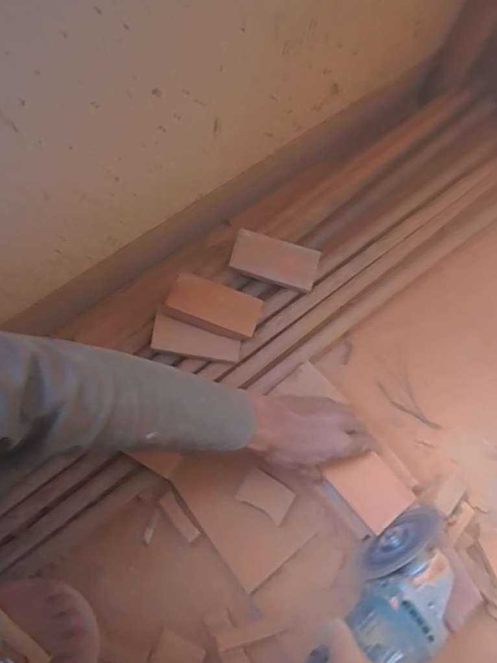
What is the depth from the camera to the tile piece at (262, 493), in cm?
58.7
